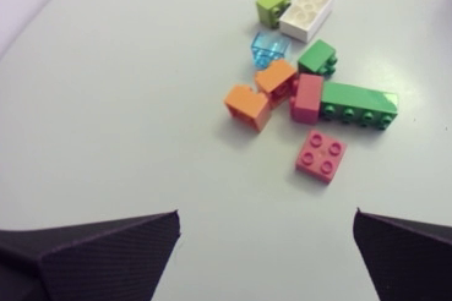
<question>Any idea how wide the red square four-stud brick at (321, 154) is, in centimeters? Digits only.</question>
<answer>3.1</answer>
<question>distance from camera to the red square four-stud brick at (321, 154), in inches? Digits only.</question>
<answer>8.3</answer>
